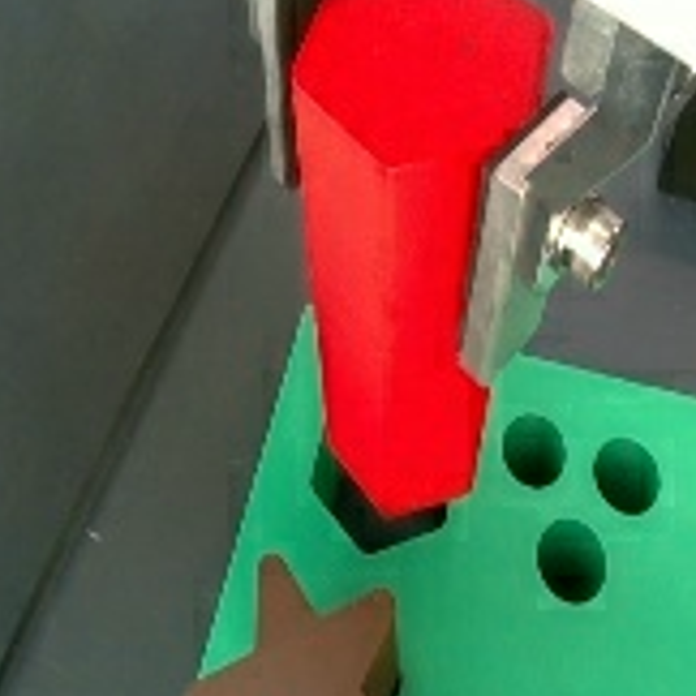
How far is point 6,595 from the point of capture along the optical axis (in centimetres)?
26.6

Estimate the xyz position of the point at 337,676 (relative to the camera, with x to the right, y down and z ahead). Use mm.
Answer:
(-3, 59, 159)

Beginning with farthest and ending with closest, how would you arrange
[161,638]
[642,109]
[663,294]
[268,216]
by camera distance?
1. [268,216]
2. [663,294]
3. [161,638]
4. [642,109]

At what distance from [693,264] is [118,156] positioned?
0.279 metres

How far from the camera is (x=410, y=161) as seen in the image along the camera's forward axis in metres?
0.113

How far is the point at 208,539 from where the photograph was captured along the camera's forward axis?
0.284m

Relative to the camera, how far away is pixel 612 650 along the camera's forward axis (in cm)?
20.5

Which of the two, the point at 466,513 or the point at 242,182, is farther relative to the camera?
the point at 242,182

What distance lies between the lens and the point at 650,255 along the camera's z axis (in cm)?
33.0

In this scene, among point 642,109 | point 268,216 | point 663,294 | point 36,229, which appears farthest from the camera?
point 268,216

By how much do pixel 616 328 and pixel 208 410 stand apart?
0.192m

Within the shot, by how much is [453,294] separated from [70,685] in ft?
0.696

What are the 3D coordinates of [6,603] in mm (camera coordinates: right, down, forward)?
(-136, 77, 266)

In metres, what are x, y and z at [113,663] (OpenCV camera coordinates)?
(-0.093, 0.094, 0.264)

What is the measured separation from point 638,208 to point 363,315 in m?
0.253

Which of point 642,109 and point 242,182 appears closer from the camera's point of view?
point 642,109

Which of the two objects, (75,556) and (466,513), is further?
(75,556)

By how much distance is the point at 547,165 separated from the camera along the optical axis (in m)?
0.108

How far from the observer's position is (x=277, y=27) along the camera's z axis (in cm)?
13.4

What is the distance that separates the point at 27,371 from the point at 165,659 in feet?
0.349

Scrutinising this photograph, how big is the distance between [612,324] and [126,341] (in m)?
0.226

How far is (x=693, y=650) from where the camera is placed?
203mm

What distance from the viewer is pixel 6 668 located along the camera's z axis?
10.50 inches
